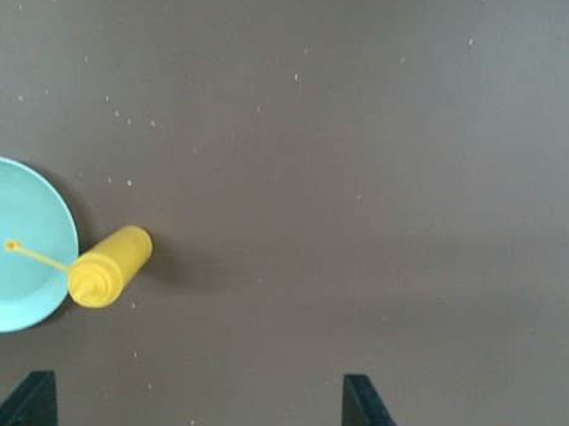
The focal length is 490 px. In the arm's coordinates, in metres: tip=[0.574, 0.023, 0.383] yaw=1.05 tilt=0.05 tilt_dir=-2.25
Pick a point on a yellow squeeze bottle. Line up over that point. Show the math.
Yellow squeeze bottle: pixel (109, 269)
Spot straight below the gripper: (241, 223)
Offset right in the image ~ -0.108 m
Offset up in the image ~ -0.018 m
Image right, in the arm's axes = (cos(yaw), sin(yaw)) = (cos(1.05), sin(1.05)) = (0.498, 0.867)
Image up, in the arm's axes = (-sin(yaw), cos(yaw)) = (-0.867, 0.498)
Move = offset right * image right + offset up * image up = -0.108 * (0.498, 0.867) + (-0.018) * (-0.867, 0.498) = (-0.038, -0.103) m
Target = tip + move = (0.574, 0.023) + (-0.038, -0.103) = (0.536, -0.080) m
Length of the move = sqrt((-0.038)**2 + (-0.103)**2) = 0.110 m
Lined up before moving (within 0.02 m)? 0.110 >= 0.02, so no
